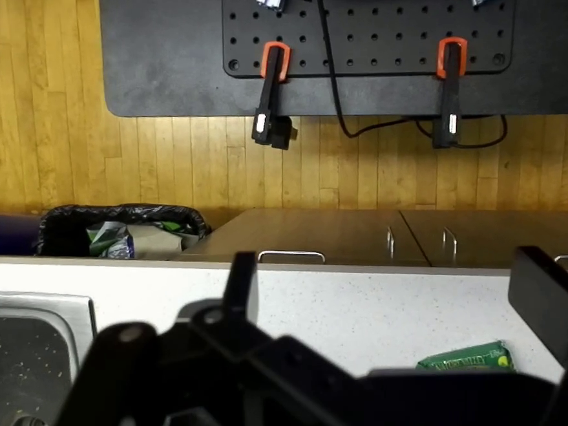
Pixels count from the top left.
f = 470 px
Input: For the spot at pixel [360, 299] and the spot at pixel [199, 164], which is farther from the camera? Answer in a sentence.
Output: Comparing the spot at pixel [199, 164] and the spot at pixel [360, 299], the more distant object is the spot at pixel [199, 164].
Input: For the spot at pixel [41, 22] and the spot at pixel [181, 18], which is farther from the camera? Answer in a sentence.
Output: Comparing the spot at pixel [181, 18] and the spot at pixel [41, 22], the more distant object is the spot at pixel [41, 22].
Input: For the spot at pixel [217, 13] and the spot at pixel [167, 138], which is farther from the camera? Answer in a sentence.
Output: Comparing the spot at pixel [167, 138] and the spot at pixel [217, 13], the more distant object is the spot at pixel [167, 138].
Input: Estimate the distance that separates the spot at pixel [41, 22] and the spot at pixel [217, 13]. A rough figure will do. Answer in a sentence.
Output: The straight-line distance between the spot at pixel [41, 22] and the spot at pixel [217, 13] is 50 in.
